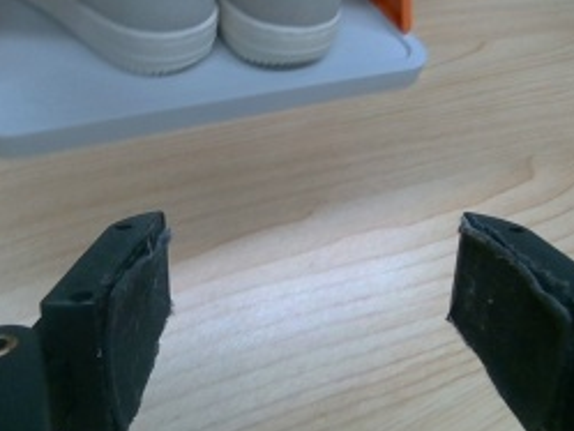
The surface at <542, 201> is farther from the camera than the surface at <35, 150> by 2.1in.
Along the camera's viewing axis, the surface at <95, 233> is 7.2in out.
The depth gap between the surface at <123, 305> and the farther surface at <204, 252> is 4.8in.
